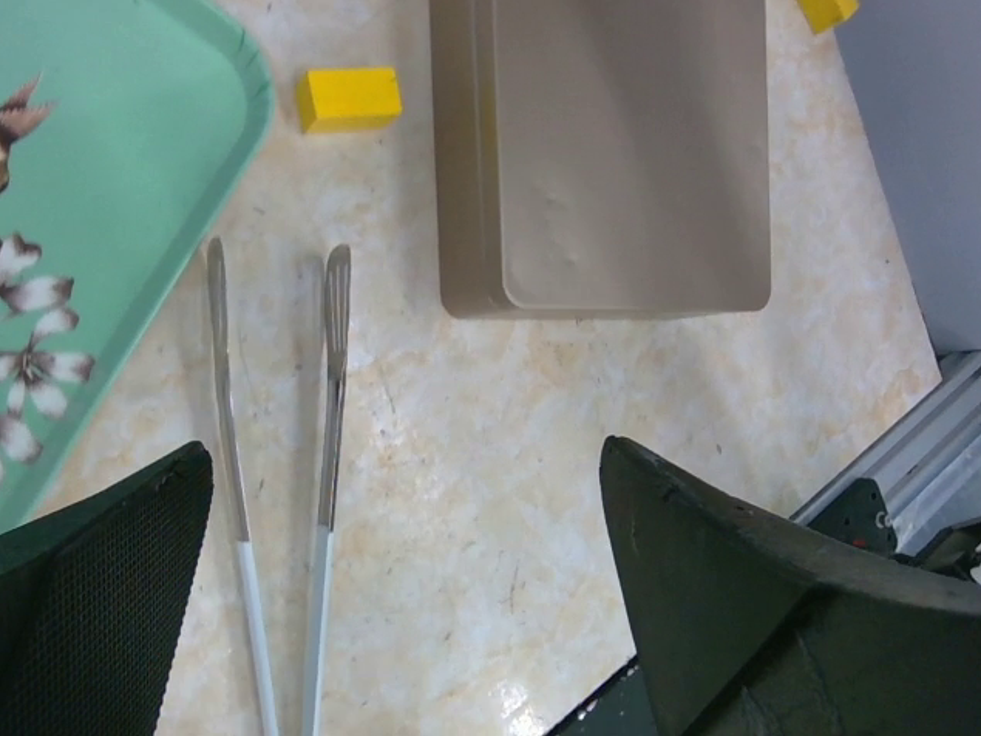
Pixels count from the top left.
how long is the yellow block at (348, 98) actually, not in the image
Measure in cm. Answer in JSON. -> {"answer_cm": 5.4}
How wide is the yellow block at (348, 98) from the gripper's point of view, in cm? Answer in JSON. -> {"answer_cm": 3.0}
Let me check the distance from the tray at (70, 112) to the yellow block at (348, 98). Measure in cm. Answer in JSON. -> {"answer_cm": 13.4}
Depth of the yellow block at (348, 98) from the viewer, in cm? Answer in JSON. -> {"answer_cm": 34.7}
